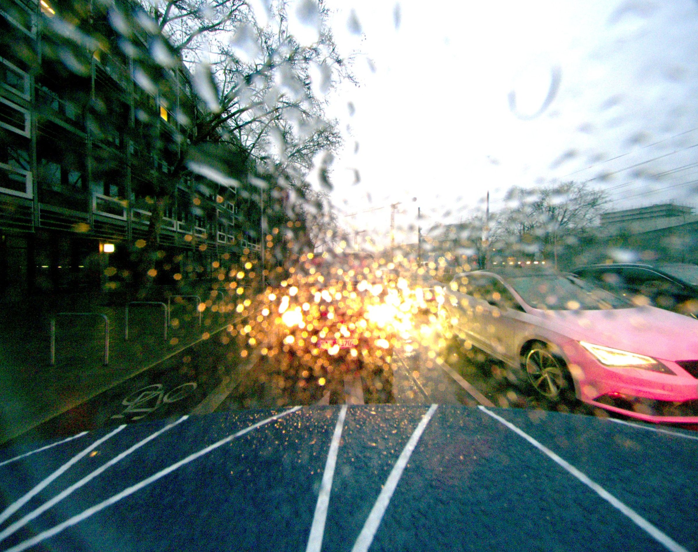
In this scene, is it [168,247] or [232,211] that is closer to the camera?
[168,247]

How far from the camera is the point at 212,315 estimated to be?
32.6ft

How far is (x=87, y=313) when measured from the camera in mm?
9629

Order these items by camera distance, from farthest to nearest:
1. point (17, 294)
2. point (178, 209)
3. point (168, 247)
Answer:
point (178, 209)
point (168, 247)
point (17, 294)

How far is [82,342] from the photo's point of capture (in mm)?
6171

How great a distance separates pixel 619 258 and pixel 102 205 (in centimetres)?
6062

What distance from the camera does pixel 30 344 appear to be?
5.92 meters

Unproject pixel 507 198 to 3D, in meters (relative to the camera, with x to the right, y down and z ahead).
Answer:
(40.39, -19.63, 67.84)

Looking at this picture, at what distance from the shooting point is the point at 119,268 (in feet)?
75.6

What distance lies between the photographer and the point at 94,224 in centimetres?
1379

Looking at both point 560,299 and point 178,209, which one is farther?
point 178,209

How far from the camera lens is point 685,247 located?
3233 centimetres

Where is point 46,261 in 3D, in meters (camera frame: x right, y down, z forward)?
(-18.05, -0.88, 15.64)

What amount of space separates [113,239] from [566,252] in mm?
64610

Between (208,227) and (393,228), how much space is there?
2965cm

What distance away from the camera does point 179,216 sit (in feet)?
76.1

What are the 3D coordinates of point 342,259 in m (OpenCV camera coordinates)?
(-0.13, -0.35, 5.50)

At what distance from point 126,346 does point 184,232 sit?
19.0 m

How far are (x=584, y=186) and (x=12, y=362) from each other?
280 ft

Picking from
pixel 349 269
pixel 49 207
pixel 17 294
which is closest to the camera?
pixel 349 269

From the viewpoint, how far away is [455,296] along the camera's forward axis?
211 inches

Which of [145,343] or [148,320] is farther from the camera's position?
[148,320]

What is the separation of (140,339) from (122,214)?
13245mm
